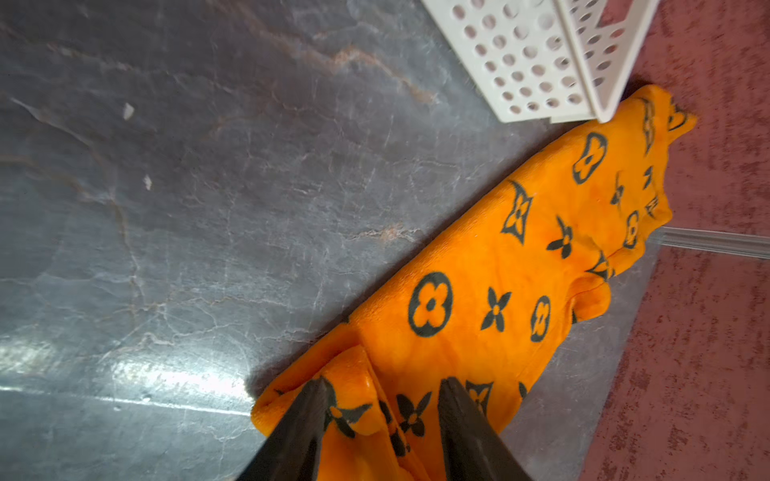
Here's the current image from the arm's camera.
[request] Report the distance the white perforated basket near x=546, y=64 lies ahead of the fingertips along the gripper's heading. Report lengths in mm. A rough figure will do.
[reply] Around 148 mm to go.
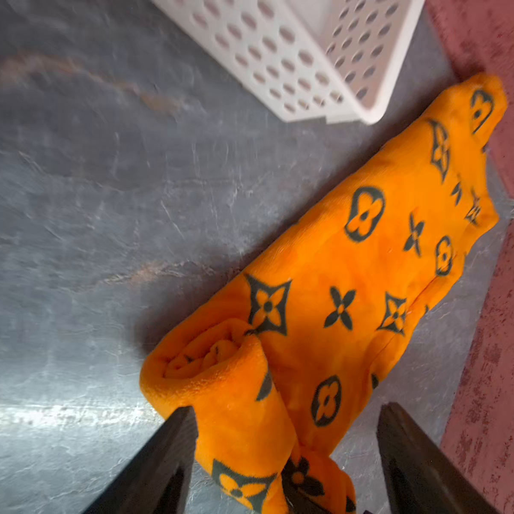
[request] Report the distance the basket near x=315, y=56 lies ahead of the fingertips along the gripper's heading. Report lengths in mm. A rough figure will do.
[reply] Around 116 mm to go.
